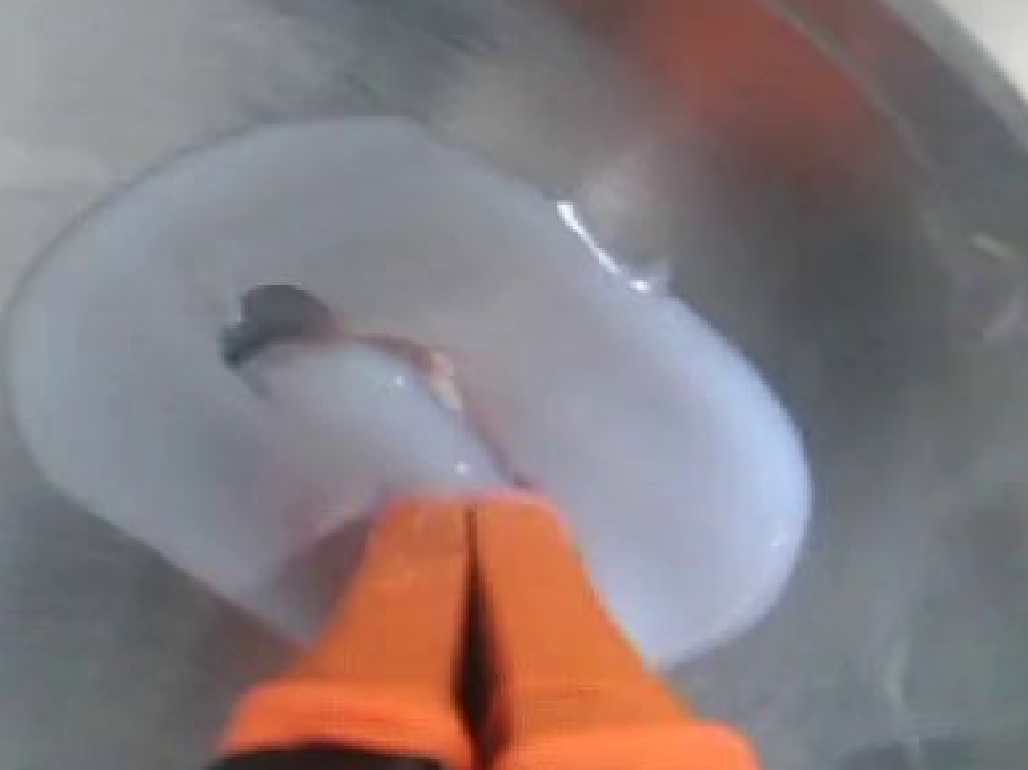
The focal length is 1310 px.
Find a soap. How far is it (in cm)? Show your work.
Position in the image: (139, 353)
Edge pixels: (96, 208), (738, 632)
Apparent size = √((738 - 96)² + (632 - 208)²) = 769 px
True size ≈ 7.1 cm
Depth = focal length × true size / apparent size = 1310 × 7.1 / 769 = 12.1 cm
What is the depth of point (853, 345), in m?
0.121
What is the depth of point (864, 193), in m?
0.118
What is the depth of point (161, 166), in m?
0.112
